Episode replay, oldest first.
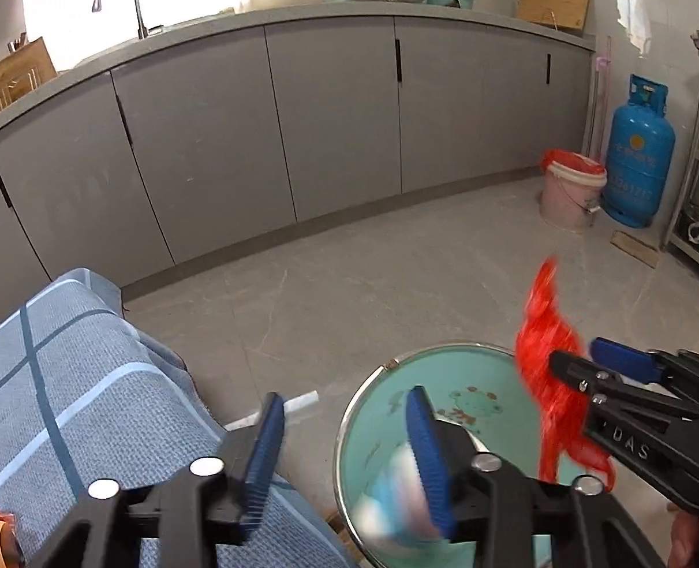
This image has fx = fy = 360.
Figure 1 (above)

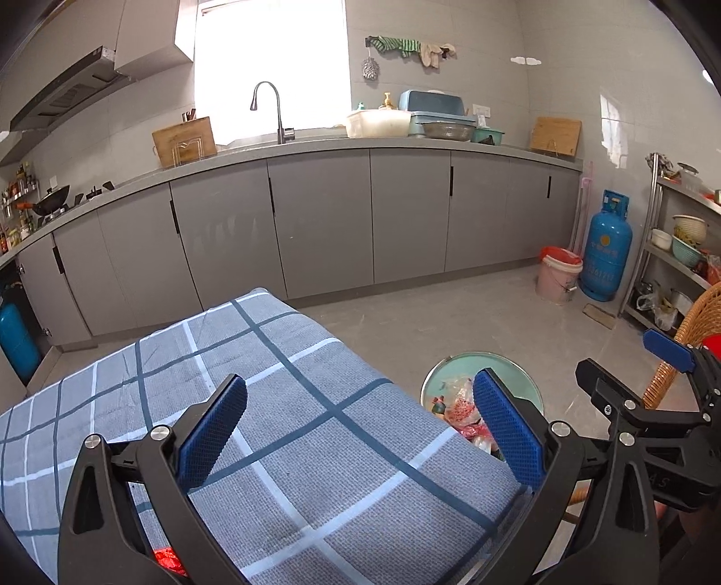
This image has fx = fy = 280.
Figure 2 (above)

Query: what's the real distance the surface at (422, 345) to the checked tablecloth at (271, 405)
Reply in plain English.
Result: roughly 88.8 centimetres
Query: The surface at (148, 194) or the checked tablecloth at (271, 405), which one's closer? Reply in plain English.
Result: The checked tablecloth at (271, 405) is the nearer one.
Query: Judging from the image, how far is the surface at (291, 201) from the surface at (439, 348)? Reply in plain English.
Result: 85.2 centimetres or so.
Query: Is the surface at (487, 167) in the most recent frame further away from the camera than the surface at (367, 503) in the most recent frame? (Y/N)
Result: Y
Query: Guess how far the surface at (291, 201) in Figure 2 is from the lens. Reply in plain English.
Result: About 108.1 centimetres from the camera.
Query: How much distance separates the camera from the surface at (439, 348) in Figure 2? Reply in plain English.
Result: I'd estimate 107.9 centimetres.
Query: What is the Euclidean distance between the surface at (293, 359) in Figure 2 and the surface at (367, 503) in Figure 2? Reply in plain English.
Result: They're about 21.5 centimetres apart.
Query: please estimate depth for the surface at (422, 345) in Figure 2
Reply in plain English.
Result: Roughly 110.1 centimetres.
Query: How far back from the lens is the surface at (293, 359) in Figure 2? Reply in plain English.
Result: Maybe 35.9 centimetres.
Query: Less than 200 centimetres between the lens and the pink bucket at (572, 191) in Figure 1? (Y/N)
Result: Y
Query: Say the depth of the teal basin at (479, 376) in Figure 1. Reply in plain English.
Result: 33.1 centimetres, roughly.
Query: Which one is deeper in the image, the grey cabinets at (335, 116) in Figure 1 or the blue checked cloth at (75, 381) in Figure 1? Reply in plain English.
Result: The grey cabinets, it's more distant.
